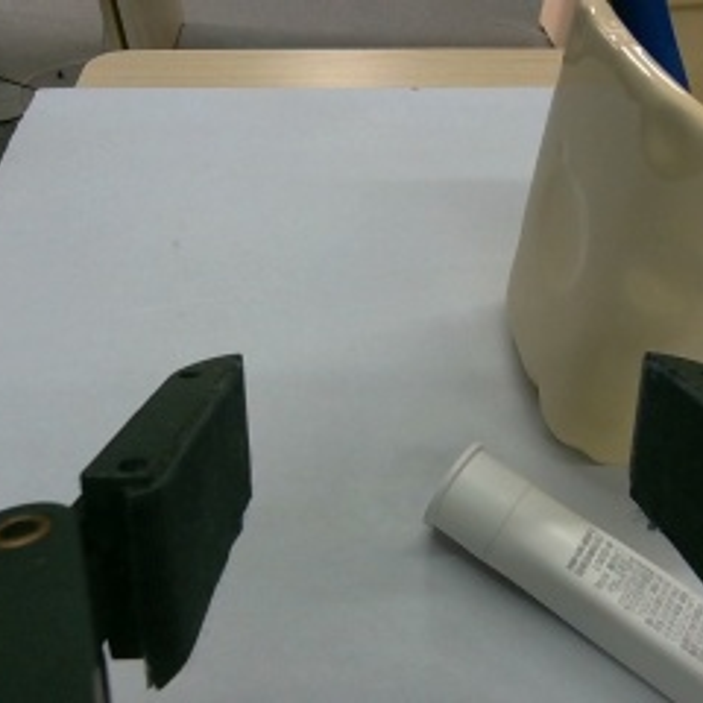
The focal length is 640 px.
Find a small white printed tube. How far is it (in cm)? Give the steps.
Location: (654, 622)
Edges: (586, 635), (638, 557)
Apparent size = sqrt((638 - 586)^2 + (635 - 557)^2) = 94 px
Actual size ≈ 2.3 cm
Depth = focal length * actual size / apparent size = 640 * 2.3 / 94 = 15.7 cm
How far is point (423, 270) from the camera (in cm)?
25.3
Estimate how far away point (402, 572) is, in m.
0.17
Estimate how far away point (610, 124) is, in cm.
13.7
